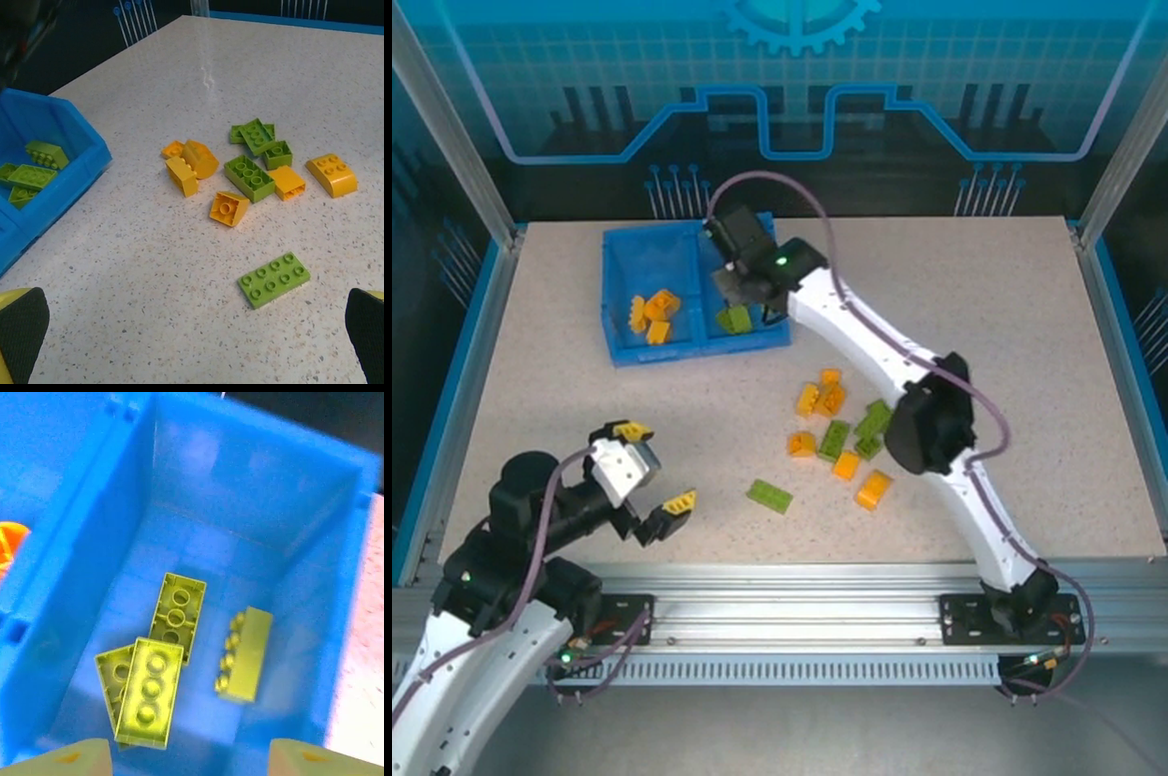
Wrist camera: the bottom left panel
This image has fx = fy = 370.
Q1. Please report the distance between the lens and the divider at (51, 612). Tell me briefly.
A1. Maybe 178 millimetres.

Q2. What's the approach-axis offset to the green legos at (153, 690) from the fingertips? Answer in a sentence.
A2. It's 125 millimetres.

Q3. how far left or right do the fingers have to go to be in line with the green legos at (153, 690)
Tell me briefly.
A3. Around 22 millimetres to the left.

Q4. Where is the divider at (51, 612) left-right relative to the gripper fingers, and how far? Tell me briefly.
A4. For the divider at (51, 612): 66 millimetres to the left.

